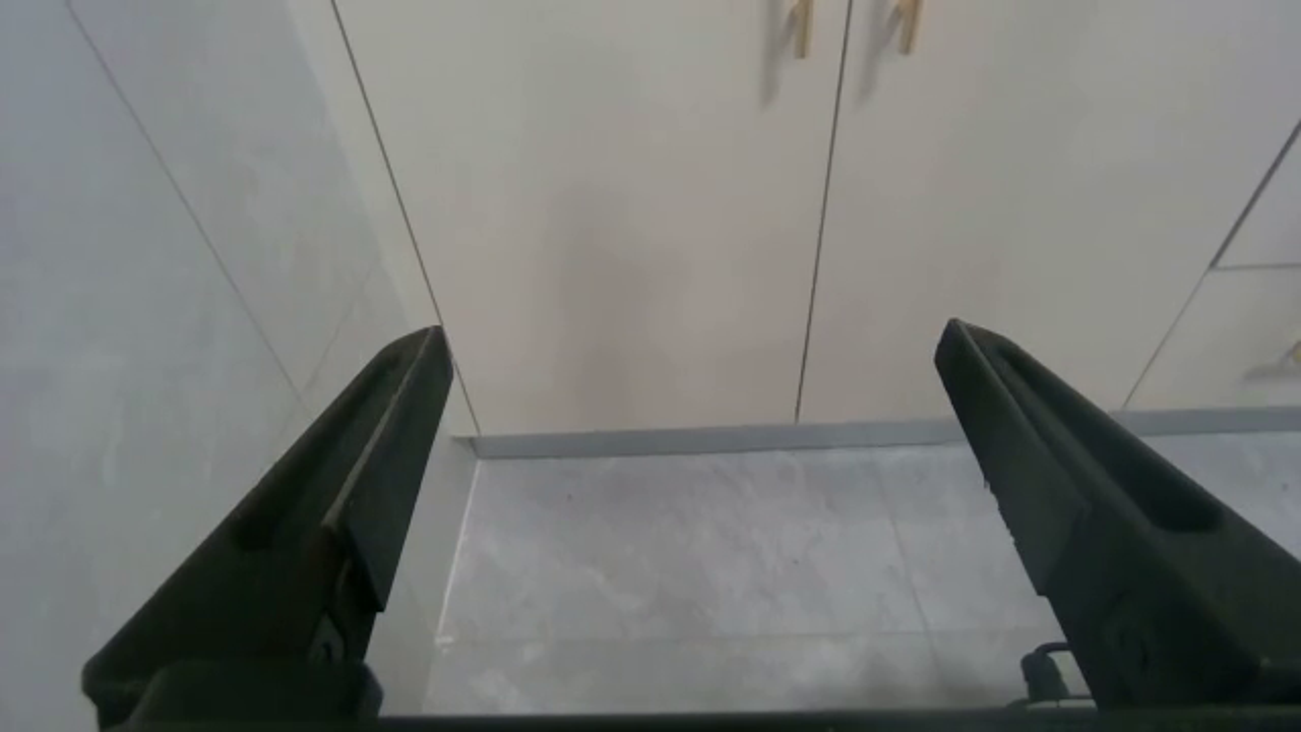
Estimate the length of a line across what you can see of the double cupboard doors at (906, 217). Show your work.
True size ≈ 80.3 cm
Edge pixels: (409, 217), (1234, 217)
Size in pixels = 1234 - 409 = 825 px
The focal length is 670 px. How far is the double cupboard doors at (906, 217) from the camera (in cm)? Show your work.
Depth = focal length · true size / size in pixels = 670 · 80.3 / 825 = 65.2 cm
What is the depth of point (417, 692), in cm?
68.1
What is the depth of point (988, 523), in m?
0.830
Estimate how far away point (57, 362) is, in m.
0.310
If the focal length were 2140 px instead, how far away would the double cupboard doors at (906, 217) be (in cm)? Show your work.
Depth = focal length · true size / size in pixels = 2140 · 80.3 / 825 = 208.3 cm
